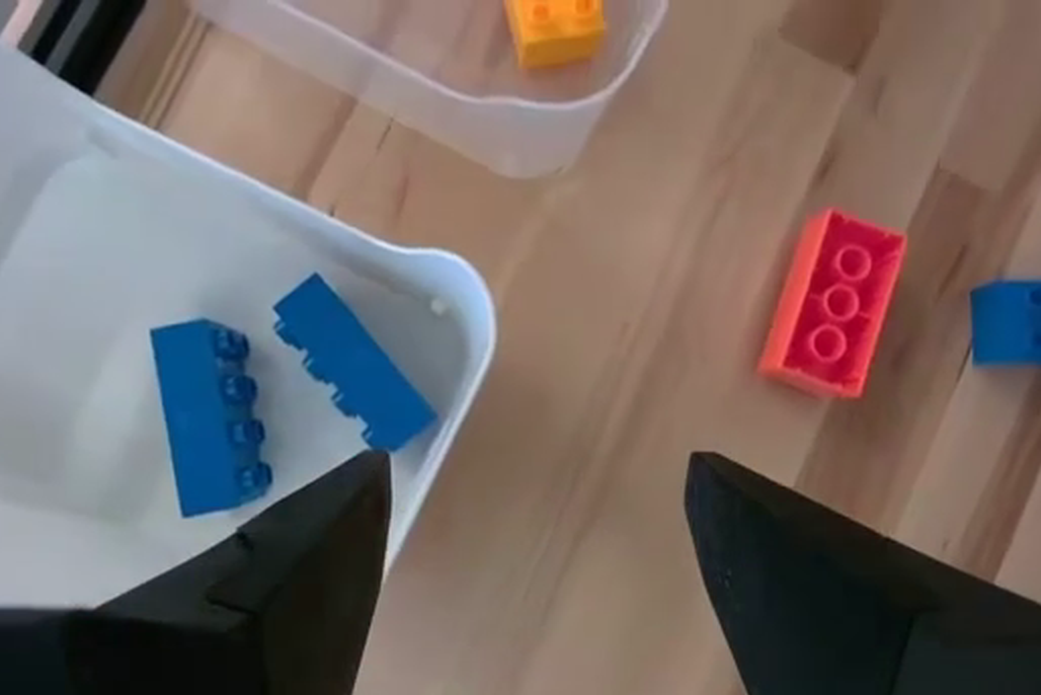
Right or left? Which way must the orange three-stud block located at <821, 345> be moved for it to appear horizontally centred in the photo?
Left
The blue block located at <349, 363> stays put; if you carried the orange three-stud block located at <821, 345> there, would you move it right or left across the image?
Left
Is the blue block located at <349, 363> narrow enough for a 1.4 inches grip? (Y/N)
Y
